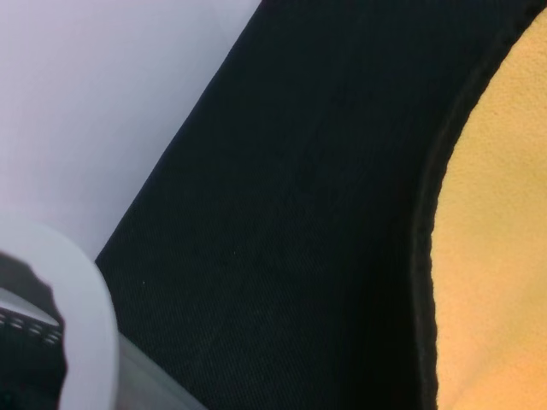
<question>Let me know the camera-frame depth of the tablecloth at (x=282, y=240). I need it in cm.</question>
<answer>Measured from the camera, the tablecloth at (x=282, y=240) is 33.8 centimetres away.</answer>
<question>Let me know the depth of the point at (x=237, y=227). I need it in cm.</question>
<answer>Measured from the camera, the point at (x=237, y=227) is 35.4 centimetres away.</answer>
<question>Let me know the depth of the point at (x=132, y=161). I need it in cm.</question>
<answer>Measured from the camera, the point at (x=132, y=161) is 40.3 centimetres away.</answer>
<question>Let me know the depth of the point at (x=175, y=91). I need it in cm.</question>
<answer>Measured from the camera, the point at (x=175, y=91) is 42.6 centimetres away.</answer>
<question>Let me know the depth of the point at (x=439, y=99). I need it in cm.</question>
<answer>Measured from the camera, the point at (x=439, y=99) is 36.9 centimetres away.</answer>
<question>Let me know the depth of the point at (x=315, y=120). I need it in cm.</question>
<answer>Measured from the camera, the point at (x=315, y=120) is 39.0 centimetres away.</answer>
